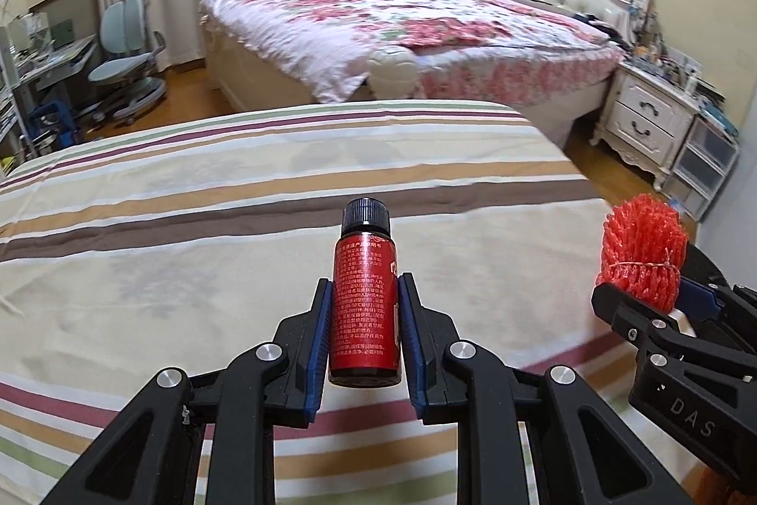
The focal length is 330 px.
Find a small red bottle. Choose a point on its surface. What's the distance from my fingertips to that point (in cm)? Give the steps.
Where the fingertips would meet: at (363, 293), depth ~ 13.1 cm
Small red bottle: at (364, 308), depth ~ 10.0 cm
Forward = object depth - fingertip depth = 10.0 - 13.1 = -3.1 cm
Right of the fingertips ~ 0.0 cm
Down from the fingertips ~ -0.3 cm
Straight-line distance = sqrt(forward**2 + right**2 + down**2) = sqrt((-3.1)**2 + 0.0**2 + (-0.3)**2) = 3.1 cm
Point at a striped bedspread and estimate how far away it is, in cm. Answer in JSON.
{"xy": [143, 276], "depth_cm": 18.4}
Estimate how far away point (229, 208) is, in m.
0.236
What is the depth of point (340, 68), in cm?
57.1
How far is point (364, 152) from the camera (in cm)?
29.4
